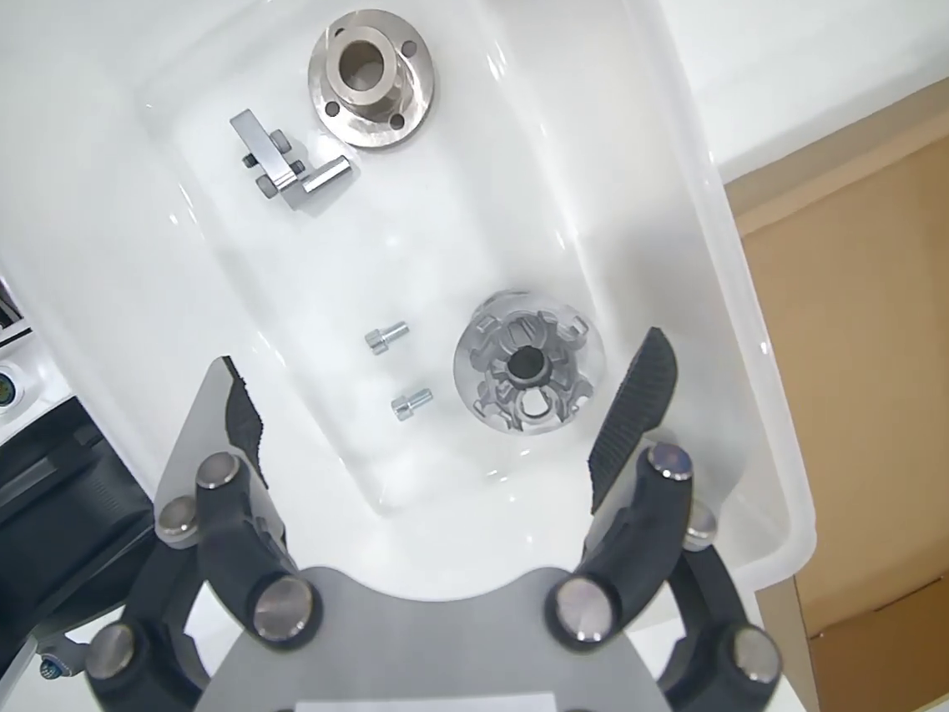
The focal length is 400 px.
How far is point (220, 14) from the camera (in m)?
0.177
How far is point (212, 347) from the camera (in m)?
0.218
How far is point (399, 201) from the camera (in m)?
0.197
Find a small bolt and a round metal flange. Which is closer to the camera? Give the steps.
Small bolt: at (403, 406), depth ≈ 22.4 cm
Round metal flange: at (370, 63), depth ≈ 17.2 cm
Depths: 17.2 < 22.4
Closer to the camera: round metal flange
